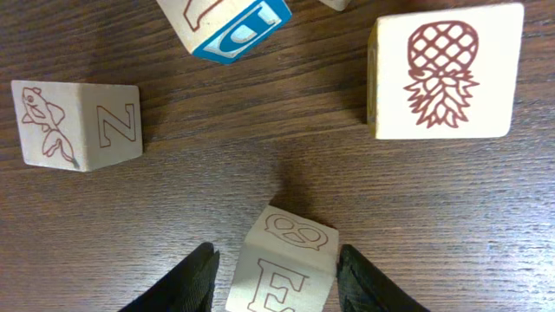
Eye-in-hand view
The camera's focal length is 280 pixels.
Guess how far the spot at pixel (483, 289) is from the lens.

It's 10.4 centimeters away.

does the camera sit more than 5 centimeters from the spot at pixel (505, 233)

Yes

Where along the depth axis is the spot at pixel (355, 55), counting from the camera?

Depth: 9.8 centimeters.

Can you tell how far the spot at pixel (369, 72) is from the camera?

Its depth is about 8.9 centimeters.

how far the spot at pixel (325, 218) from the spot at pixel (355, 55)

It's about 6.3 centimeters.

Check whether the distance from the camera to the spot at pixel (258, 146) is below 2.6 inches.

No

